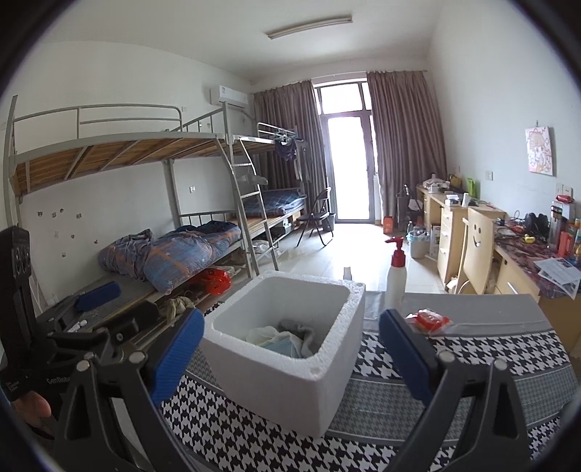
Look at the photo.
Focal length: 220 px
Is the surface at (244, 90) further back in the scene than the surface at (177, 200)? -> yes
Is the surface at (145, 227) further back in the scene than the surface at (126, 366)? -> yes
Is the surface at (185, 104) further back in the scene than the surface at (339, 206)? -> no
